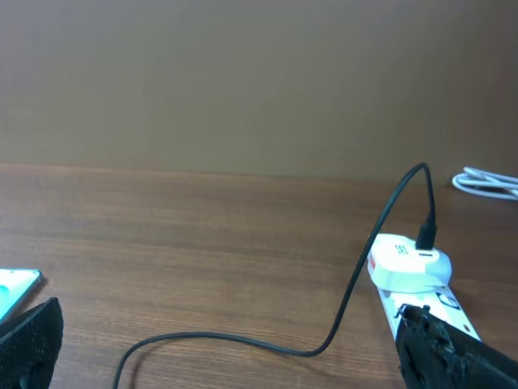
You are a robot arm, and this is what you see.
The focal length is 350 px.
- What's the range from the camera to the phone at [0, 287]? Use cm. Just the number.
= 35.5
- Where's the phone at [0, 287] relative to the claw, left or right?
= left
